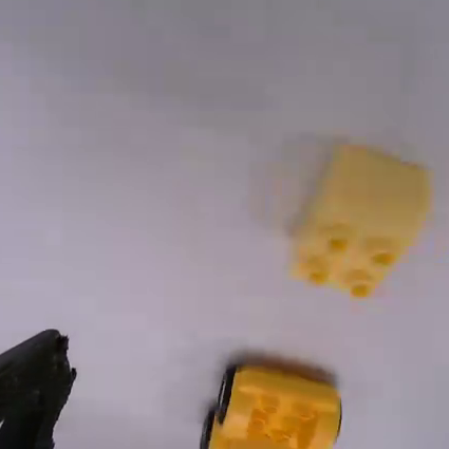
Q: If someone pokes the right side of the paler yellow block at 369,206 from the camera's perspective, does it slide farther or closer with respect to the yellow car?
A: Closer
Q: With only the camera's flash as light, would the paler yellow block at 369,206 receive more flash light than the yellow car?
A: Yes
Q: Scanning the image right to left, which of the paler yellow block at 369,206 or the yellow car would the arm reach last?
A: The yellow car
